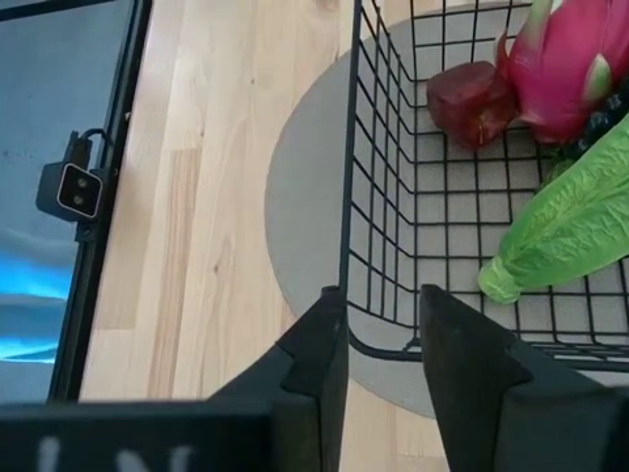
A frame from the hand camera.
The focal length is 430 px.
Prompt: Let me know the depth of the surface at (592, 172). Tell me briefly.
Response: It's about 0.226 metres away.

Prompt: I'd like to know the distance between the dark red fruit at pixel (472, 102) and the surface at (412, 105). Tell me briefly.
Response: roughly 0.091 metres

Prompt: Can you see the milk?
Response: no

